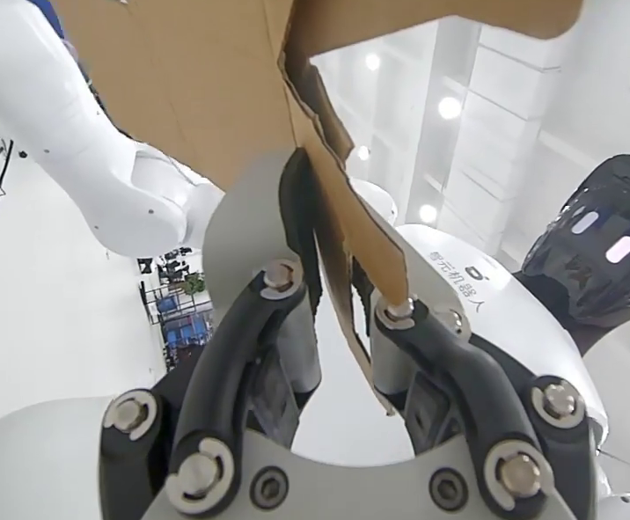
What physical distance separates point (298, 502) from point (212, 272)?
0.053m

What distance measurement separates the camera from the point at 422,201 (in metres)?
6.247

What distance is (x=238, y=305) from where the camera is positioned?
0.088m

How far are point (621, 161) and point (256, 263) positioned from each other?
564 mm

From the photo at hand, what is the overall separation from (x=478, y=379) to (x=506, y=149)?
544.0cm

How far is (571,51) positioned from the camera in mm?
4015

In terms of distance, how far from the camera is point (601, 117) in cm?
395.7

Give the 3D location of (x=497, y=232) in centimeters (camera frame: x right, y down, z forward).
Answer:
(236.7, -33.5, 527.3)

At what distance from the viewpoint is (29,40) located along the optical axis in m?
0.323

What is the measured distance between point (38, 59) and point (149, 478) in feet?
1.266

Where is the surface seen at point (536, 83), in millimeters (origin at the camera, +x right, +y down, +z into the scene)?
(2461, -1946, 4224)

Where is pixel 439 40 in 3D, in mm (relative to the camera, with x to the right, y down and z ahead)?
(1568, -2766, 4881)

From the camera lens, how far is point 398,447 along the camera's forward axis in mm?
335

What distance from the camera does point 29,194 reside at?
3024 mm

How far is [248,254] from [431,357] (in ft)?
0.154

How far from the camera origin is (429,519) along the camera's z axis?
0.200 ft

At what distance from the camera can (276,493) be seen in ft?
0.220
